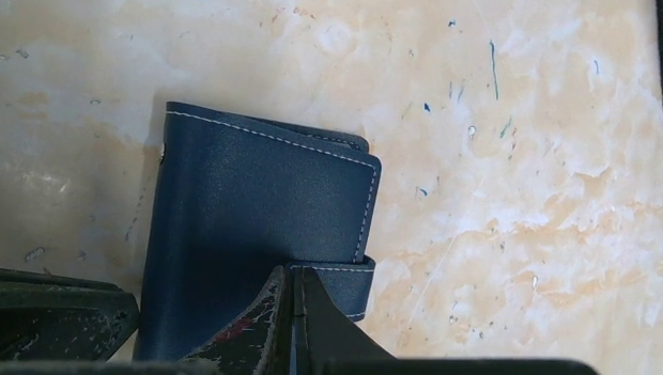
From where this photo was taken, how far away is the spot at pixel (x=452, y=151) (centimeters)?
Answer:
Approximately 20.0 cm
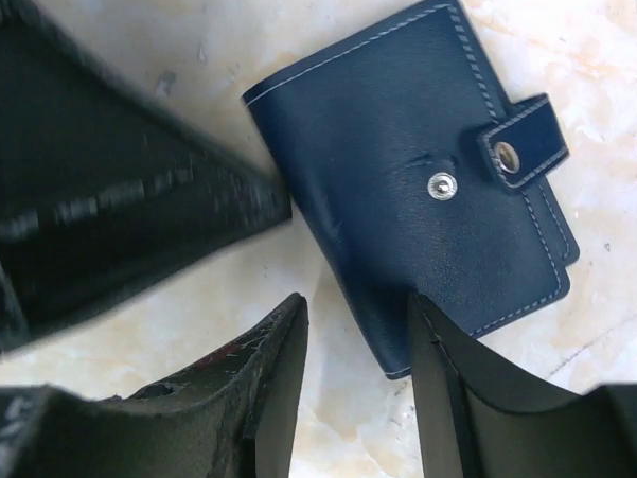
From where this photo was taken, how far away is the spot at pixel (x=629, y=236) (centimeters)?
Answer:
Approximately 15.9 cm
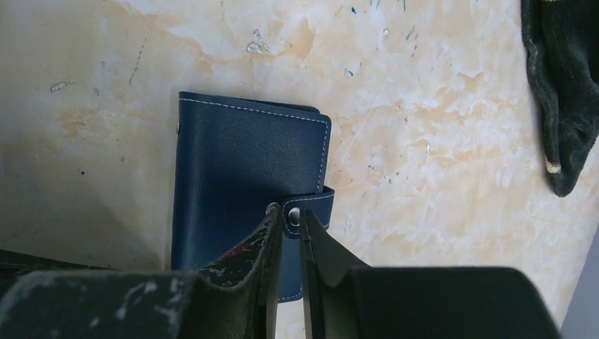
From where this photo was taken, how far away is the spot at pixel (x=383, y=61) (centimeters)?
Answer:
Approximately 18.8 cm
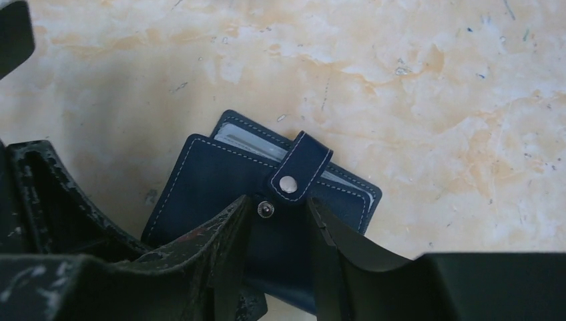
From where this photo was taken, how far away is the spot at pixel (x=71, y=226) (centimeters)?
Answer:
Approximately 9.7 cm
